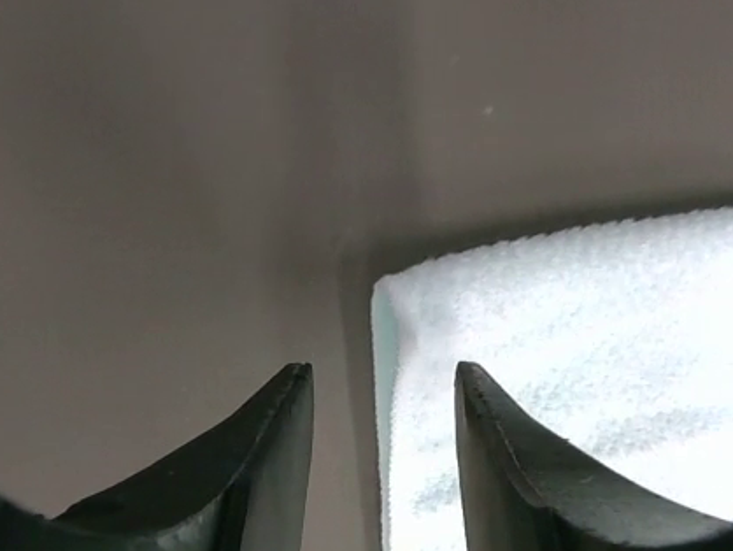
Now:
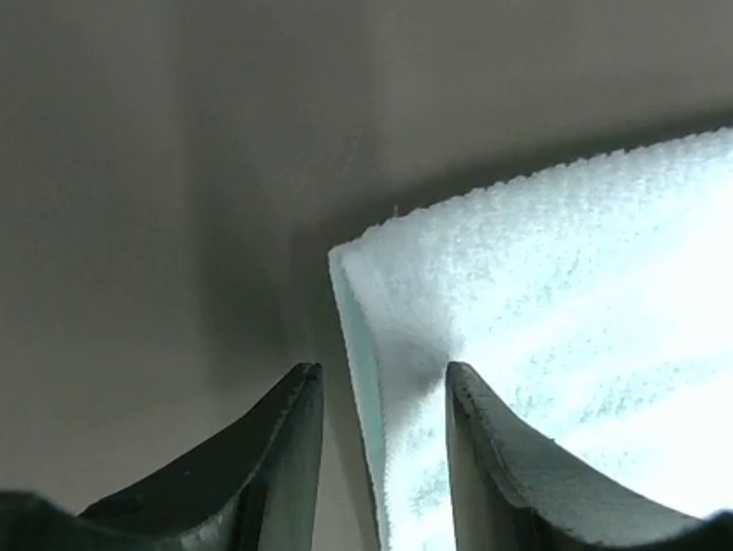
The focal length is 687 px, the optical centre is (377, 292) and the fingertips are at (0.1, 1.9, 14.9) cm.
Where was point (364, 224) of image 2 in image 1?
[406, 262]
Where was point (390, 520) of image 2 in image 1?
[390, 521]
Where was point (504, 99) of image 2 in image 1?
[527, 169]
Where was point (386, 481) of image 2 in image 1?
[389, 484]
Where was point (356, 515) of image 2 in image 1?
[363, 519]
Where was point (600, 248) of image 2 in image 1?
[603, 298]
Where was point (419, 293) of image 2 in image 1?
[444, 318]
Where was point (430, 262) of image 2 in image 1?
[457, 294]
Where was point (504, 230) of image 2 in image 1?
[522, 276]
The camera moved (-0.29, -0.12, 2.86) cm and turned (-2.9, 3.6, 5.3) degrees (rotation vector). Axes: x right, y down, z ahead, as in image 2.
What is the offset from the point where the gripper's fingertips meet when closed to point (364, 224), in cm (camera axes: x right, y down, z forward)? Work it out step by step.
Same point in image 1: (406, 262)
Lens distortion: small, but the parallax is too slight for a reliable depth
Depth by eye ≈ 15.2 cm
Right of the camera = (x − centre x) × depth ÷ focal length = (364 − 377) × 15.2 ÷ 687 = -0.3 cm
Down from the camera = (y − centre y) × depth ÷ focal length = (224 − 292) × 15.2 ÷ 687 = -1.5 cm
Offset = (right, down, depth) − fingertips = (-0.3, -1.5, 15.2) − (0.1, 1.9, 14.9) = (-0.4, -3.4, 0.3) cm
Between the fingers? no
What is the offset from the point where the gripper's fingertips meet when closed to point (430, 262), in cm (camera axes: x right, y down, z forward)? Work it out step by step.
Same point in image 1: (457, 294)
Lens distortion: small
With the camera's turn undone = (457, 294) rotated by (2.9, -3.6, -5.3) degrees = (412, 254)
Parallax in x = 412 − 430 = -18 px
Pixels from centre = 412 − 377 = 35 px
Depth = (focal length × move right − pixels from centre × move ahead) ÷ parallax = (687 × (-0.29) − 35 × 2.86) ÷ (-18) = (-199.23 − 100.1) ÷ (-18) = -299.33 ÷ (-18) = 16.6 cm
Right of the camera = (x − centre x) × depth ÷ focal length = (430 − 377) × 16.6 ÷ 687 = 1.3 cm
Down from the camera = (y − centre y) × depth ÷ focal length = (262 − 292) × 16.6 ÷ 687 = -0.7 cm
Offset = (right, down, depth) − fingertips = (1.3, -0.7, 16.6) − (0.1, 1.9, 14.9) = (1.2, -2.6, 1.7) cm
Between the fingers? no
